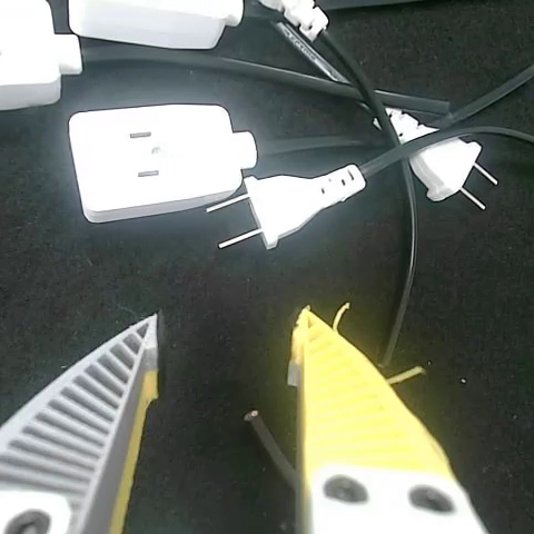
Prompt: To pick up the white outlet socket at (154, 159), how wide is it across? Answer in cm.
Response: 3 centimetres

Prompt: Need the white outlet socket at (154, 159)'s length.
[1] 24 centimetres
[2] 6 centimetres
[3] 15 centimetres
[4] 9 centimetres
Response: [2] 6 centimetres

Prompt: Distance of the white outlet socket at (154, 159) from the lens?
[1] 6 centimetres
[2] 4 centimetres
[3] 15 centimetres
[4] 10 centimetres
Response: [3] 15 centimetres

